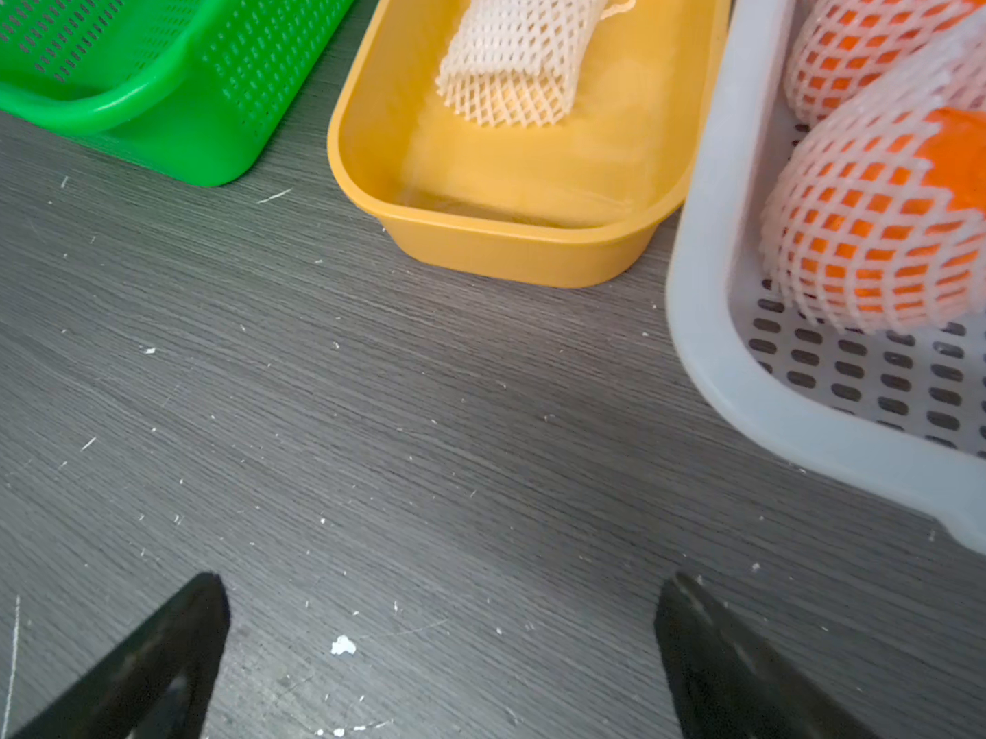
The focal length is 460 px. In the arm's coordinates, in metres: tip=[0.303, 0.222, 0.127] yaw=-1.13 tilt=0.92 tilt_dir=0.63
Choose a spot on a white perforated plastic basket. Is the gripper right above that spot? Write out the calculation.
White perforated plastic basket: at (710, 271)
Where the gripper would land: (513, 578)
Error right in the image ≈ 0.065 m
Error up in the image ≈ 0.067 m
Image right, in the arm's axes = (cos(yaw), sin(yaw)) = (cos(-1.13), sin(-1.13)) = (0.427, -0.904)
Image up, in the arm's axes = (-sin(yaw), cos(yaw)) = (0.904, 0.427)
Move = error right × image right + error up × image up = 0.065 × (0.427, -0.904) + 0.067 × (0.904, 0.427) = (0.088, -0.030) m
Target = tip + move = (0.303, 0.222) + (0.088, -0.030) = (0.391, 0.192) m
Distance to move = √(0.088² + (-0.030)²) = 0.093 m
Lined up (within 0.02 m)? 0.093 ≥ 0.02, so no
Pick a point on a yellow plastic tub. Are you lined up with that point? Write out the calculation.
Yellow plastic tub: at (497, 251)
Where the gripper would land: (513, 578)
Error right in the image ≈ 0.005 m (as if seen from straight overhead; perspective puts the point's pixel left of the landing spot)
Error up in the image ≈ 0.116 m
Image right, in the arm's axes = (cos(yaw), sin(yaw)) = (cos(-1.13), sin(-1.13)) = (0.427, -0.904)
Image up, in the arm's axes = (-sin(yaw), cos(yaw)) = (0.904, 0.427)
Move = error right × image right + error up × image up = 0.005 × (0.427, -0.904) + 0.116 × (0.904, 0.427) = (0.107, 0.045) m
Target = tip + move = (0.303, 0.222) + (0.107, 0.045) = (0.410, 0.267) m
Distance to move = √(0.107² + 0.045²) = 0.116 m
Lined up (within 0.02 m)? 0.116 ≥ 0.02, so no
